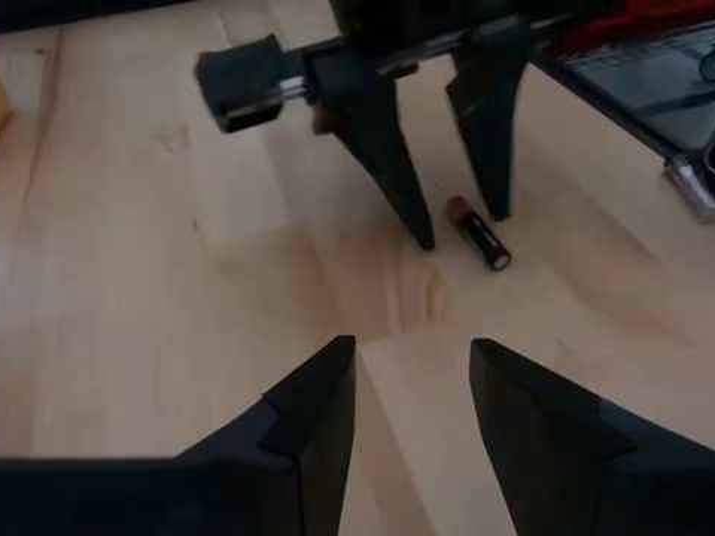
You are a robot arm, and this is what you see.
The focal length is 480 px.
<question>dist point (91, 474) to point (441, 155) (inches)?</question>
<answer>10.1</answer>
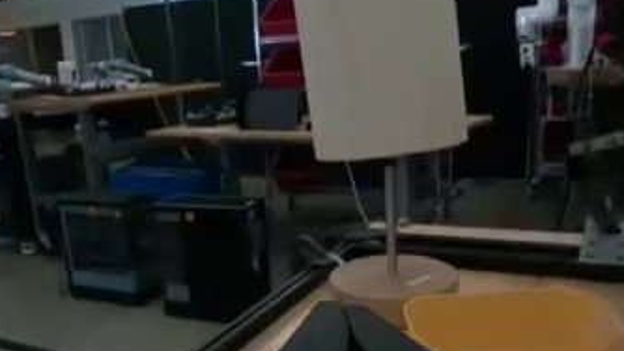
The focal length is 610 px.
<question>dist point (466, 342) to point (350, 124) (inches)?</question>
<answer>8.8</answer>
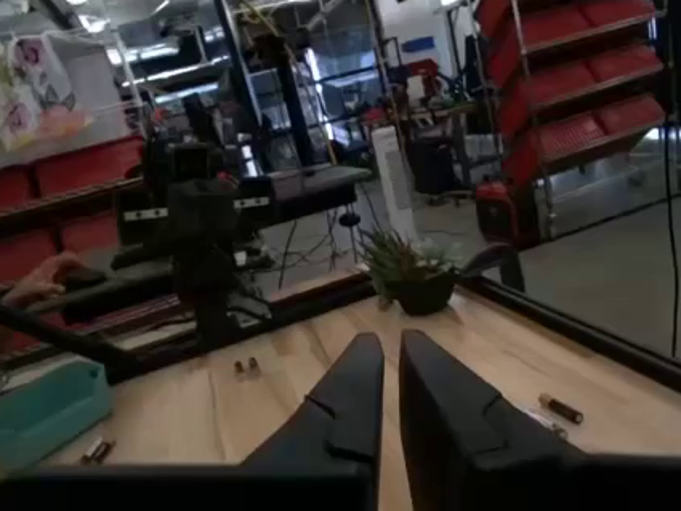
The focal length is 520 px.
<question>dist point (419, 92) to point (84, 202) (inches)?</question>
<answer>117.5</answer>
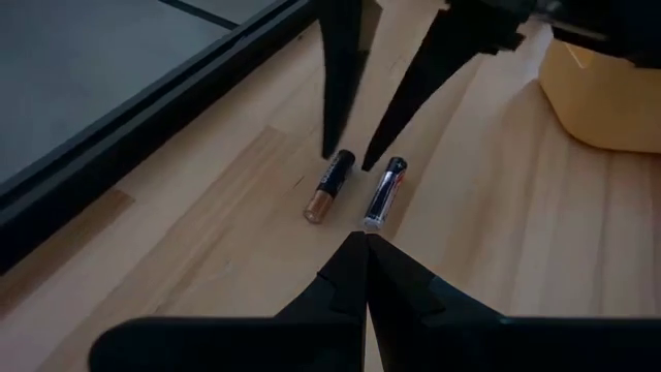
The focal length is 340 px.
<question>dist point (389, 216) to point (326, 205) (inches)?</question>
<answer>1.2</answer>
